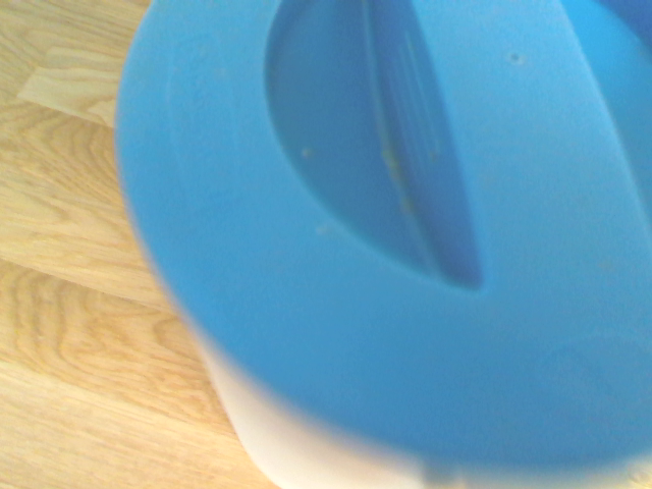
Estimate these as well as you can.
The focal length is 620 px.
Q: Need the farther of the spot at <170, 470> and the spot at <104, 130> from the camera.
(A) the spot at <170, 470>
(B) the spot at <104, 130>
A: B
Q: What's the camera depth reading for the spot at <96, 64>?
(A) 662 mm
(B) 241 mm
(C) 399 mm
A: C
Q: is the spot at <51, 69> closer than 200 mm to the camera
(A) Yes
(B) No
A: B
